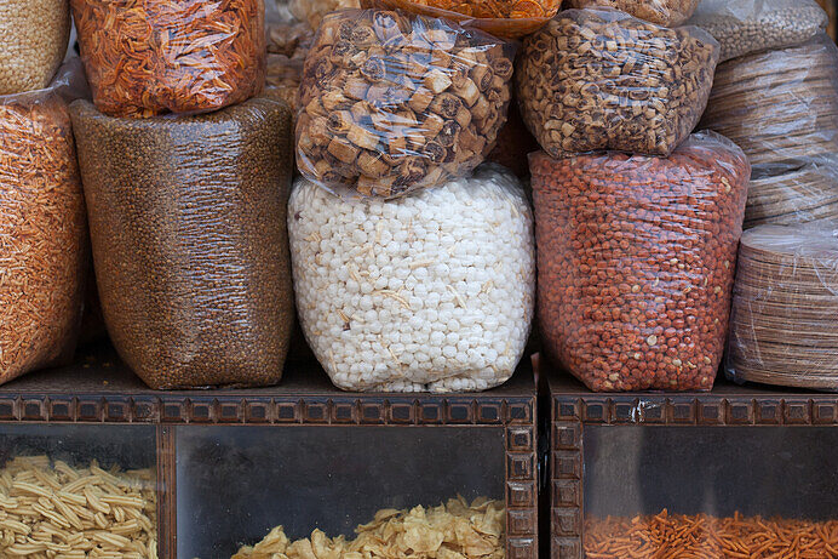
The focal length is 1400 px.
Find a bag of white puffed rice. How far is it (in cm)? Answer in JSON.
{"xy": [415, 284], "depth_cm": 158.1}
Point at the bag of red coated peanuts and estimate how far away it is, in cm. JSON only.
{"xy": [638, 263], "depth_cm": 159.5}
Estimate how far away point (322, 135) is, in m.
1.570
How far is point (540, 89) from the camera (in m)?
1.642
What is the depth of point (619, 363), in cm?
161.1
